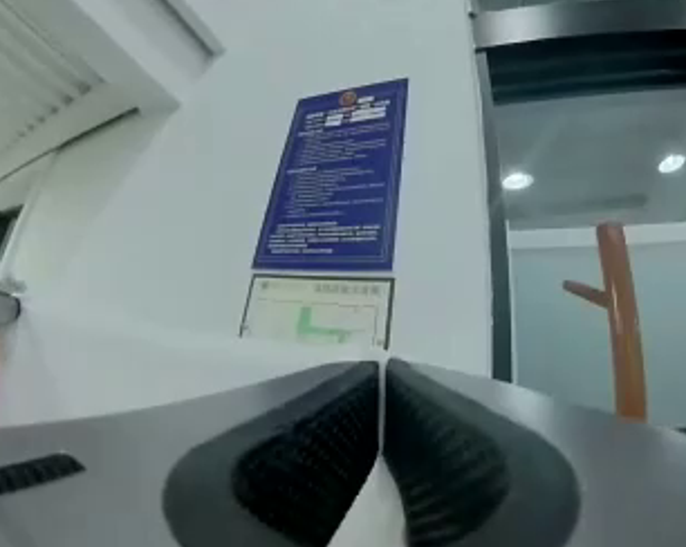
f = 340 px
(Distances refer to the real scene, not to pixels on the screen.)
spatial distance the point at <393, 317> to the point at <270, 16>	126 centimetres
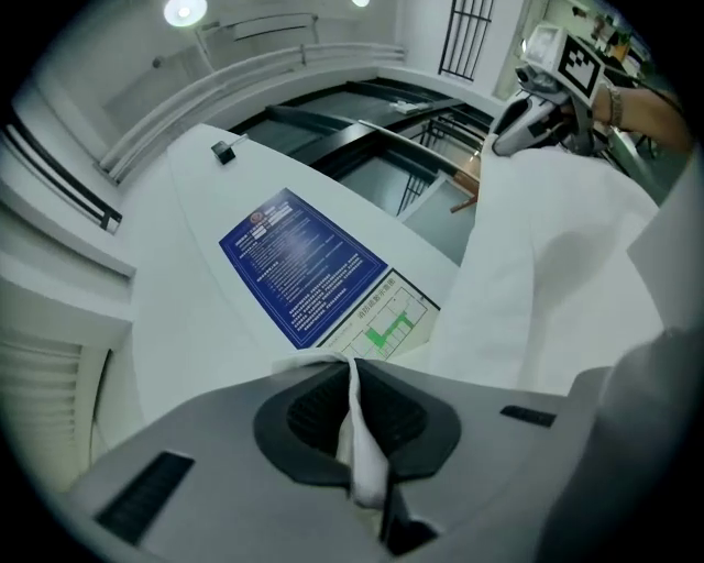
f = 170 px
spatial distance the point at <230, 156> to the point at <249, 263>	70 centimetres
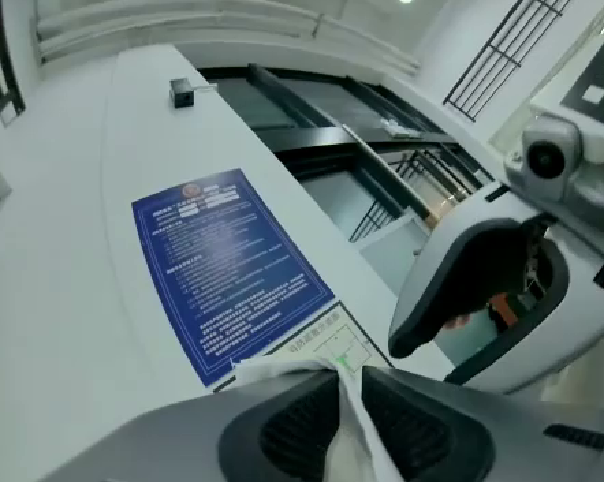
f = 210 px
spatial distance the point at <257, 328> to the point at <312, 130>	139 centimetres
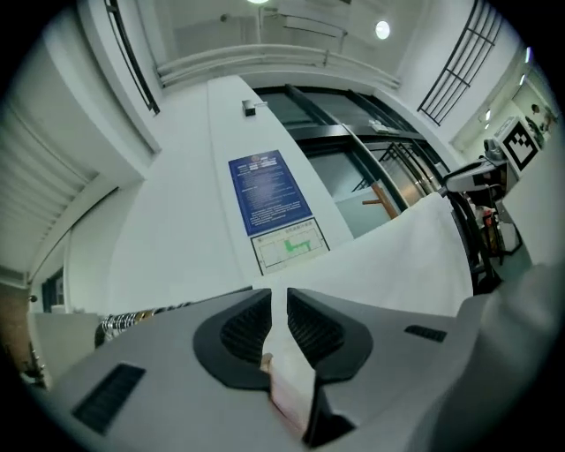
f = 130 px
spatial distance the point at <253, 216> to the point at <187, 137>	89 centimetres
